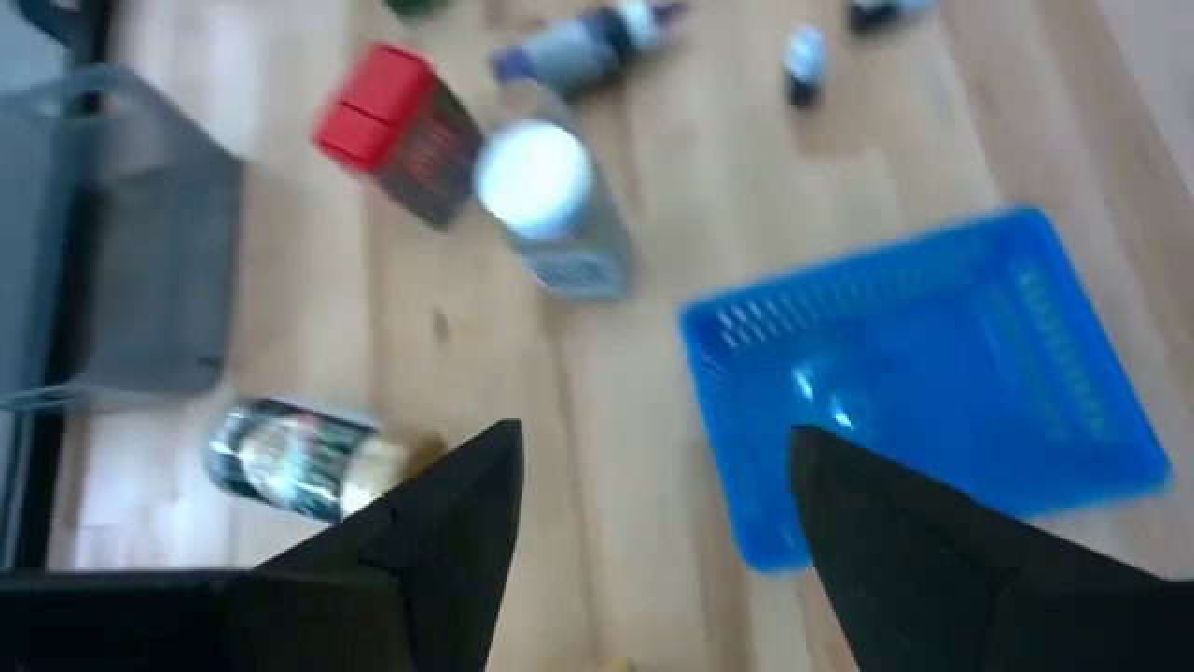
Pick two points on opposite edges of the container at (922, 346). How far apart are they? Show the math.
Real span ≈ 15.4 cm
Opposite edges: (713, 449), (1107, 342)
Span in pixels = √((1107 - 713)² + (449 - 342)²) = 408 px
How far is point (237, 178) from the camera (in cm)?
41.6
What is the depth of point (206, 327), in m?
0.386
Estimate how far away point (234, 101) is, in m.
0.436
